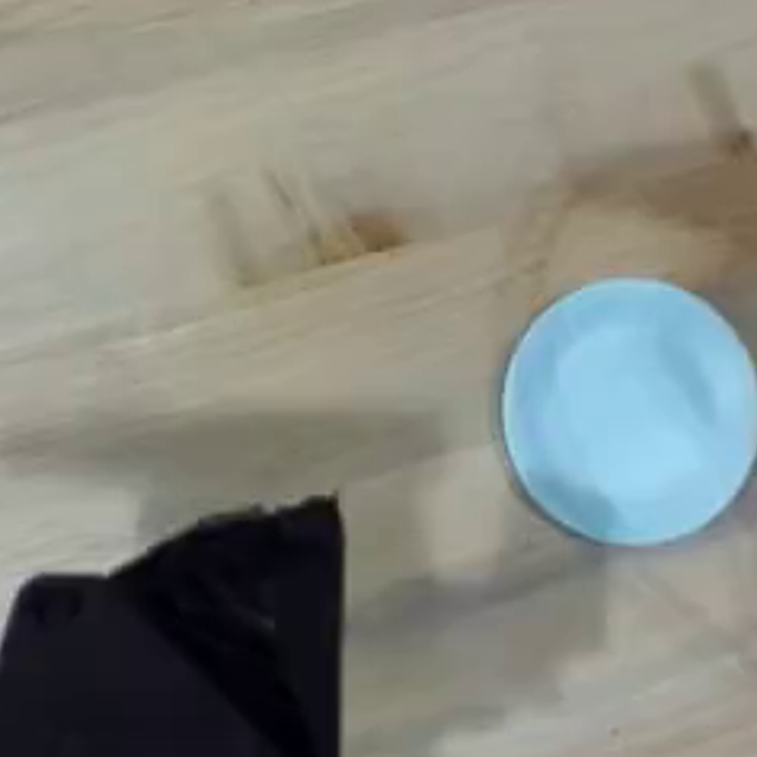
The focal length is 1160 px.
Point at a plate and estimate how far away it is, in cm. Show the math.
Position in the image: (630, 394)
Opposite edges: (632, 279), (632, 544)
Span in the image = 544 − 279 = 265 px
Physical span ≈ 11.4 cm
Depth = focal length × physical span / span in the image = 1160 × 11.4 / 265 = 49.9 cm
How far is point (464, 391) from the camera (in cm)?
49.9
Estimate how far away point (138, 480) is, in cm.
48.2
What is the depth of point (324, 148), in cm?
49.7
